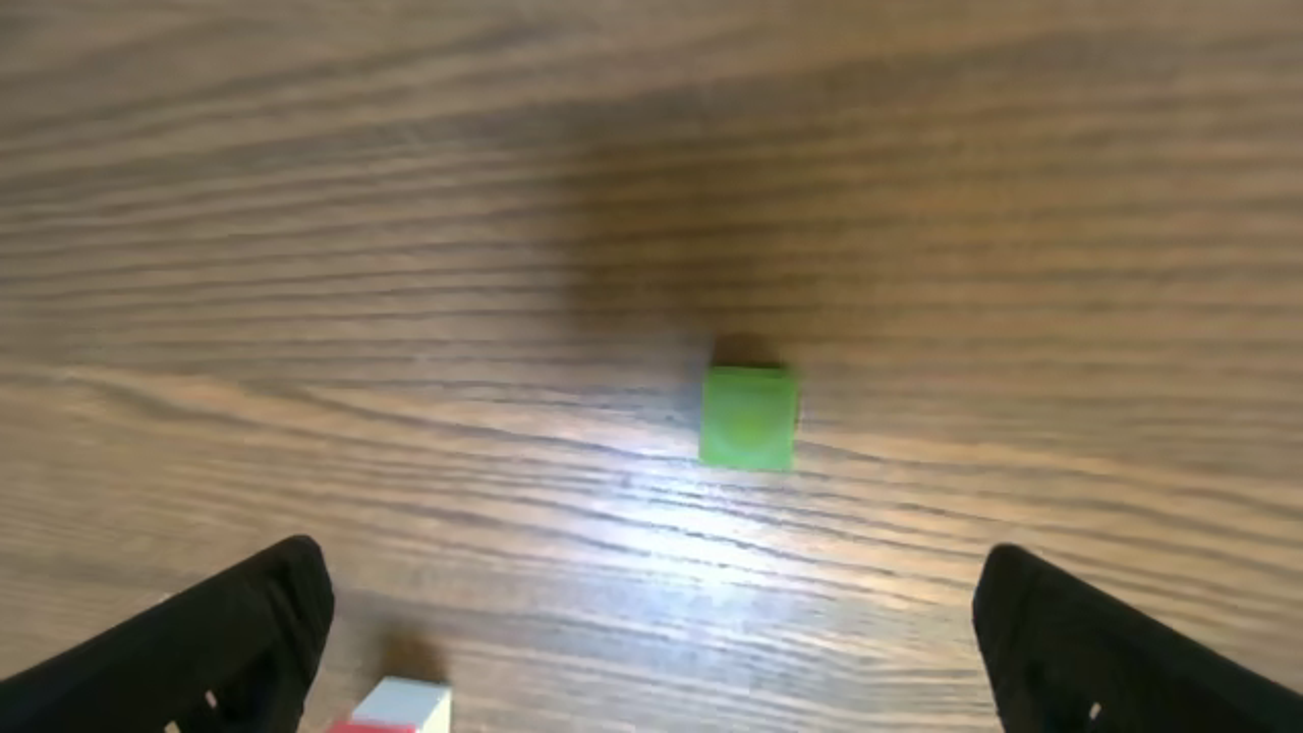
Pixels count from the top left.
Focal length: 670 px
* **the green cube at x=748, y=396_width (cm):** 3
